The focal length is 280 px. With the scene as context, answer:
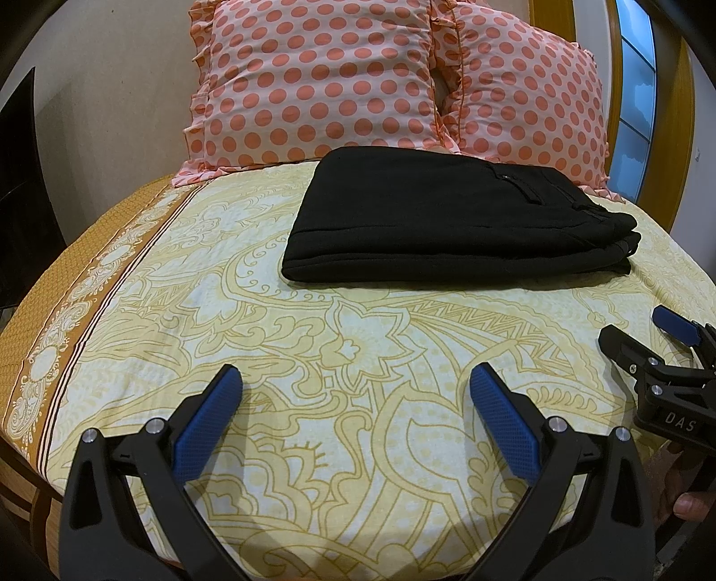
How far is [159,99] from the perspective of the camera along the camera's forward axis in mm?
365

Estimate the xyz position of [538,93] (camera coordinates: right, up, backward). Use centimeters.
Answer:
(31.8, 35.0, -30.7)

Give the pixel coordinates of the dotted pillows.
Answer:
(313, 81)

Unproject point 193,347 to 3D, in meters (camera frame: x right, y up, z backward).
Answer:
(-0.085, -0.029, -0.123)

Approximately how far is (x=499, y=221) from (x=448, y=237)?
7.4 cm

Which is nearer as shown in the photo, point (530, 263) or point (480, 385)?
point (480, 385)

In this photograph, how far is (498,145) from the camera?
378 millimetres

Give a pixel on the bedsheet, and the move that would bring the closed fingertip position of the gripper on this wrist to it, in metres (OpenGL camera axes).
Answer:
(313,358), offset (-0.020, 0.005, 0.009)

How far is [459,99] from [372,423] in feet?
1.771

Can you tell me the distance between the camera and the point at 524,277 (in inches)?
6.11

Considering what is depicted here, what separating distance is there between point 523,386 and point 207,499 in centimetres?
13.9

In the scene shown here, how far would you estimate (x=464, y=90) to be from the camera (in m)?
0.379

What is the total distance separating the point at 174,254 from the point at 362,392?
0.638ft

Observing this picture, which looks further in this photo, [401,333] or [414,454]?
[401,333]

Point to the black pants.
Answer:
(452,219)

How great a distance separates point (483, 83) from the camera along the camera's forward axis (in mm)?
342

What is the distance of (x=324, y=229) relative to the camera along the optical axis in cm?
17.3

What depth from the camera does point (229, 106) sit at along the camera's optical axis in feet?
1.072

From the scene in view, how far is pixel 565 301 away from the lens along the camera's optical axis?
0.149 meters

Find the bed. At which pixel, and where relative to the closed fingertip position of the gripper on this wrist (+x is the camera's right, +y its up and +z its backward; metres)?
[313,380], offset (-0.018, -0.003, 0.018)

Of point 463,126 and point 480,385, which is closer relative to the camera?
point 480,385
